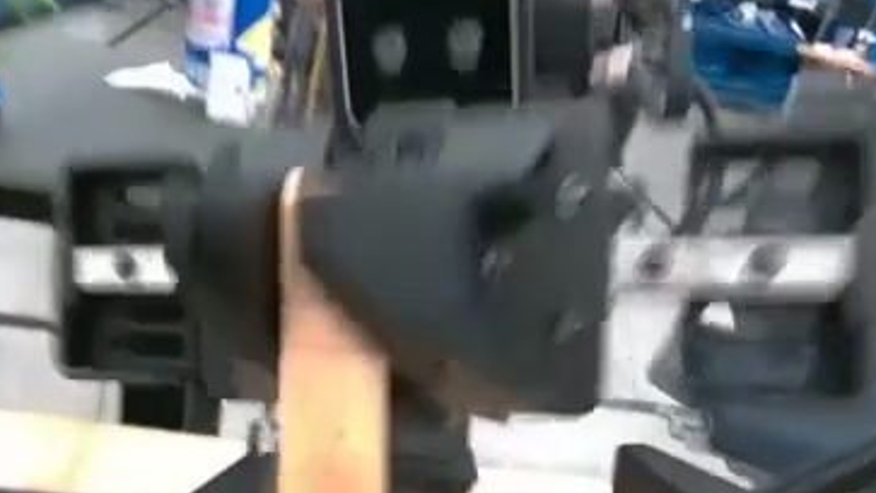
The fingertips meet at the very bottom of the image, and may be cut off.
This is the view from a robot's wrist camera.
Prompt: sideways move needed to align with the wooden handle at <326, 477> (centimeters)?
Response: Left 1.6 cm.

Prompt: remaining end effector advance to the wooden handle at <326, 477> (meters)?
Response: 0.005 m.

